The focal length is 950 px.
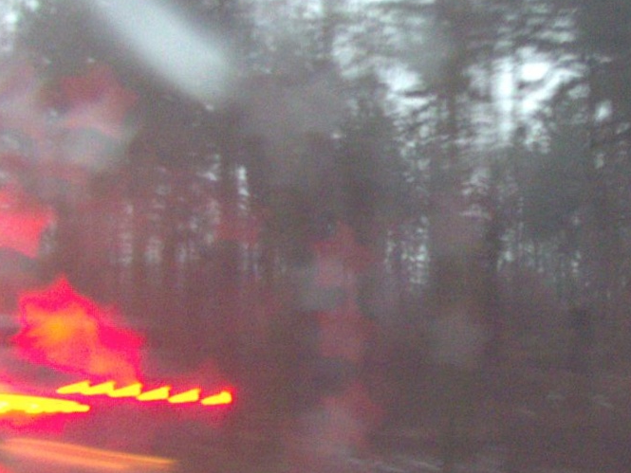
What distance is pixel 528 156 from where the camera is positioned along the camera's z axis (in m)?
17.5

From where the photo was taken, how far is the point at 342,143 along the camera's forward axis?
34.9 m

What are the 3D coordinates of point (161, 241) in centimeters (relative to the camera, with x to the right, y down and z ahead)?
(-410, 17, 2618)

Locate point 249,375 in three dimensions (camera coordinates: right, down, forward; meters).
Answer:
(-0.31, 0.65, 4.51)

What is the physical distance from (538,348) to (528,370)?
36.9ft

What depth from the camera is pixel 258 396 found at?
454 centimetres

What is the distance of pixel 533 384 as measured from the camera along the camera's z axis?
37.8ft

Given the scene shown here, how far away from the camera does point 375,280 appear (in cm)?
3411

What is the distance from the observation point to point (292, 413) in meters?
4.71

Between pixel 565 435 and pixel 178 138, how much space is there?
17.4 meters

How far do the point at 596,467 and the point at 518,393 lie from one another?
1.61 m

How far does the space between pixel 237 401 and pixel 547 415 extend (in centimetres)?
793

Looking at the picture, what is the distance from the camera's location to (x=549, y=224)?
2266 cm

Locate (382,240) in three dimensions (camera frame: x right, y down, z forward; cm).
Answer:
(252, 16, 3474)

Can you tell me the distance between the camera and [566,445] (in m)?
10.9

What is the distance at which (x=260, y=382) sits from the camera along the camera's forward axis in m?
4.47
